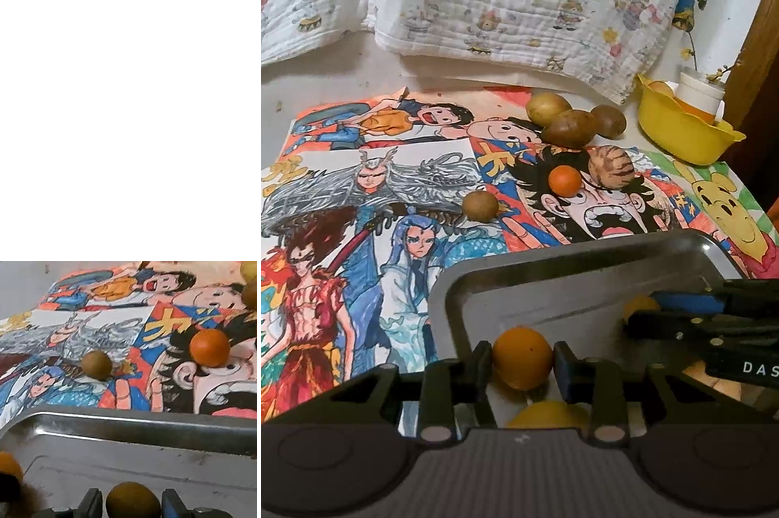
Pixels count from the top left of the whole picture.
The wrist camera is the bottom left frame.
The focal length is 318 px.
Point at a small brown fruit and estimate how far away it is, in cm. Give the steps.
Pixel: (96, 364)
Edges: (87, 375), (107, 355)
Size in pixels = √((107 − 87)² + (375 − 355)²) = 28 px
Physical size ≈ 2.5 cm
Distance = focal length × physical size ÷ size in pixels = 318 × 2.5 ÷ 28 = 28.4 cm
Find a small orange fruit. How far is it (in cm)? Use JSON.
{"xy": [209, 348], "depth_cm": 24.9}
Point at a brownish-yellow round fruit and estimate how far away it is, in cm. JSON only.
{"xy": [133, 506], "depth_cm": 14.5}
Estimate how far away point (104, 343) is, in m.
0.334
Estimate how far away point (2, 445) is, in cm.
24.5
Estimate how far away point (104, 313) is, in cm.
39.1
